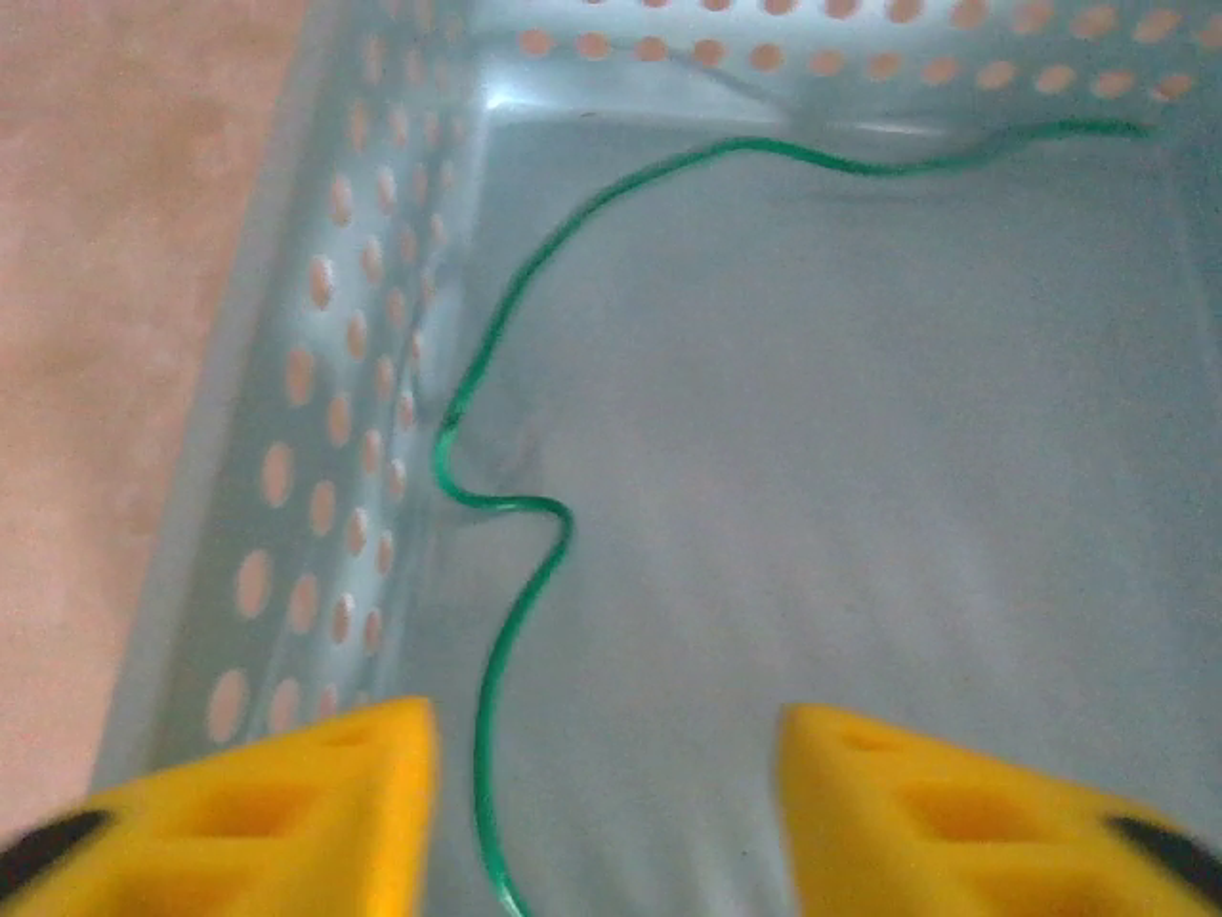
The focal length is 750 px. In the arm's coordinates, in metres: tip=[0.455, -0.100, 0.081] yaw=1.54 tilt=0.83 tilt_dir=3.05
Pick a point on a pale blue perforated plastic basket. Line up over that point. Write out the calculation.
Pale blue perforated plastic basket: pixel (316, 402)
Where the gripper would land: (584, 746)
Error right in the picture ≈ -0.042 m
Error up in the picture ≈ 0.047 m
Picture right, in the arm's axes = (cos(yaw), sin(yaw)) = (cos(1.54), sin(1.54)) = (0.031, 1.000)
Picture up, in the arm's axes = (-sin(yaw), cos(yaw)) = (-1.000, 0.031)
Move = error right · picture right + error up · picture up = -0.042 · (0.031, 1.000) + 0.047 · (-1.000, 0.031) = (-0.048, -0.041) m
Goal = tip + move = (0.455, -0.100) + (-0.048, -0.041) = (0.407, -0.141) m
Length of the move = √((-0.048)² + (-0.041)²) = 0.063 m
Already lined up (within 0.02 m)? 0.063 ≥ 0.02, so no
